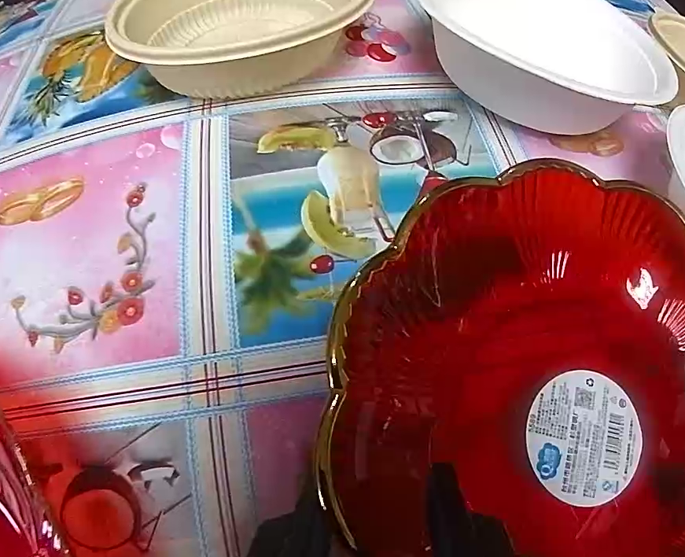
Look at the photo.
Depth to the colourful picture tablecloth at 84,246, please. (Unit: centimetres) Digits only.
19.5
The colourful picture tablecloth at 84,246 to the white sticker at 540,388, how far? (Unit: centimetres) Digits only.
19.3
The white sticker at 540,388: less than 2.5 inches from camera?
No
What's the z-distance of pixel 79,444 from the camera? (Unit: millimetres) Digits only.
152
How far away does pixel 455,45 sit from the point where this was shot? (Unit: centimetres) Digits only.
20.6
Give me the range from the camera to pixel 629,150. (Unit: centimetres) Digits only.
24.3
